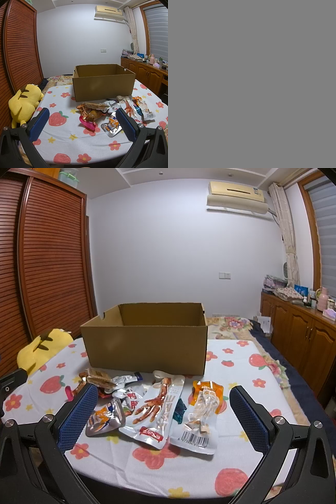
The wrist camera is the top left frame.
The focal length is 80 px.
The flowered table @ x=63, y=141 or point x=94, y=21: which one is nearer the camera?

the flowered table @ x=63, y=141

Camera distance of the silver pouch @ x=111, y=126?

approx. 21.7 cm

Is the yellow plush toy @ x=24, y=102 nearer to the camera than point x=126, y=60, or the other way round?

the yellow plush toy @ x=24, y=102

Which object, the open cardboard box @ x=103, y=86 or point x=94, y=19, has more distance to the camera?

point x=94, y=19

How far is the silver pouch @ x=111, y=126 to the flowered table @ x=63, y=141?

approx. 15.9 cm

Can you tell how far point x=54, y=146 is from the camera?

approx. 16.6 cm

